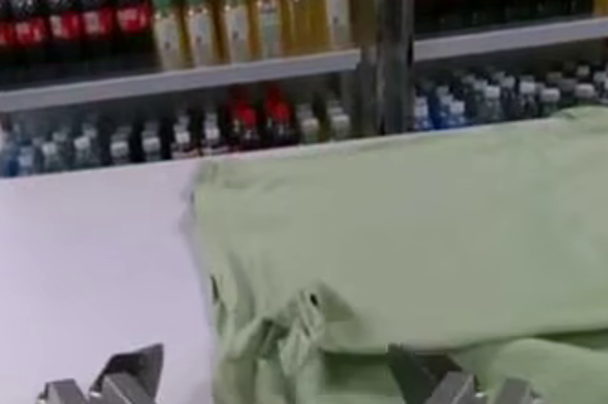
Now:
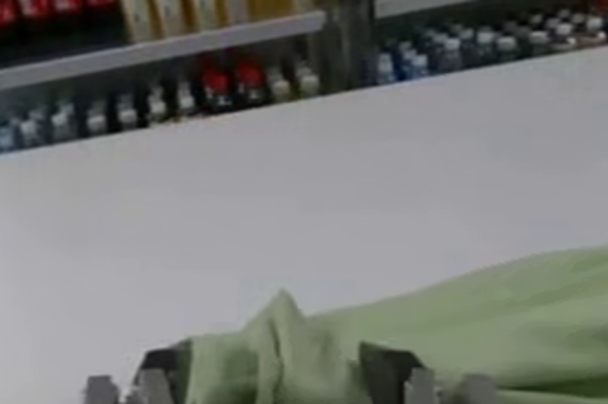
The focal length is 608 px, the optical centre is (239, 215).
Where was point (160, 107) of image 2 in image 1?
[185, 137]
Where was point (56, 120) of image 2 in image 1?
[78, 143]
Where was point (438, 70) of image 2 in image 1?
[476, 118]
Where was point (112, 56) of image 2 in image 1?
[140, 82]
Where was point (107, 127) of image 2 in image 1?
[129, 154]
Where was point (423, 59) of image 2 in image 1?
[461, 106]
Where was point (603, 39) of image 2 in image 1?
out of view
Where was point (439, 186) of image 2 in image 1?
[480, 254]
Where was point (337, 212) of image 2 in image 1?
[357, 276]
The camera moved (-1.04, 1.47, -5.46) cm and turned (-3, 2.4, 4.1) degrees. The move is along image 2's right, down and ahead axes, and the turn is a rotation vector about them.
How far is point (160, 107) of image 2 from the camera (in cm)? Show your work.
Same point in image 1: (185, 137)
Lens distortion: small
Without the rotation = (185, 137) rotated by (3, -2.4, -4.1) degrees = (152, 109)
Disparity in x = 152 − 160 = -8 px, too small to triangulate
Depth ≈ 141.6 cm
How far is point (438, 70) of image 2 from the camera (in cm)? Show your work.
Same point in image 1: (476, 118)
Lens distortion: small
Without the rotation = (476, 118) rotated by (3, -2.4, -4.1) degrees = (441, 71)
Disparity in x = 441 − 438 = 3 px, too small to triangulate
Depth ≈ 145.9 cm
